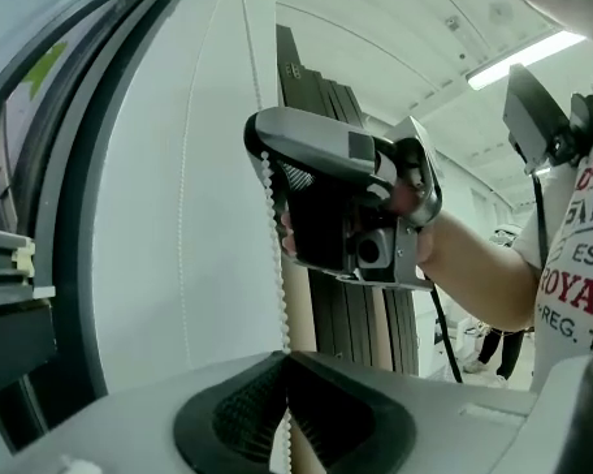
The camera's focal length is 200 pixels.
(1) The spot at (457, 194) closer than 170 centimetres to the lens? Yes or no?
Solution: No
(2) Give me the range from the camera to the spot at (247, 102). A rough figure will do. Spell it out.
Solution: Twenty-eight centimetres
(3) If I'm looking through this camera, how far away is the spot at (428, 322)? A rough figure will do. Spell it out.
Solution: One hundred twenty-three centimetres
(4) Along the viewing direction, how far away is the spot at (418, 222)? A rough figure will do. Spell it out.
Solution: Fifteen centimetres
